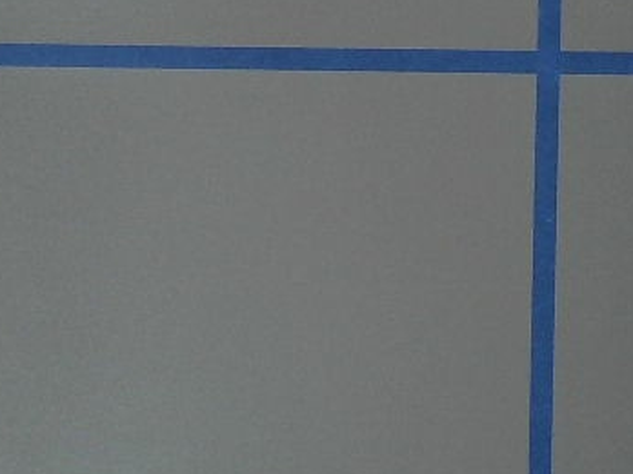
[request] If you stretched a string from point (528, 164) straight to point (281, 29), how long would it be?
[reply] It's about 0.121 meters.
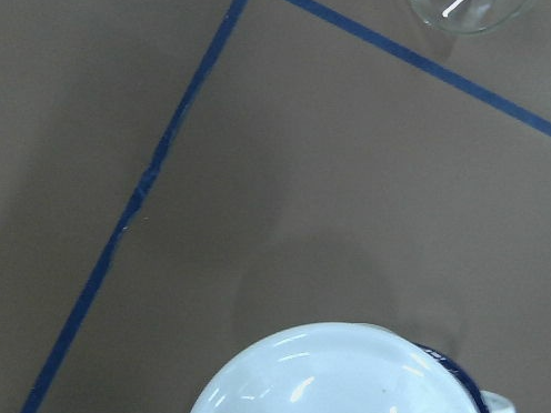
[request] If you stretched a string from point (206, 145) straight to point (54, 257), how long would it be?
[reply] It's about 0.130 meters.
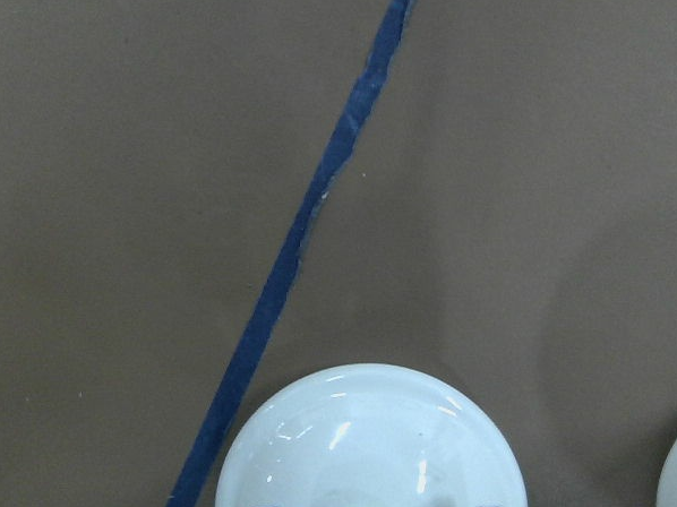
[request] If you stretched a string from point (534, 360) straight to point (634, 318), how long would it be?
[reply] It's about 0.038 meters.
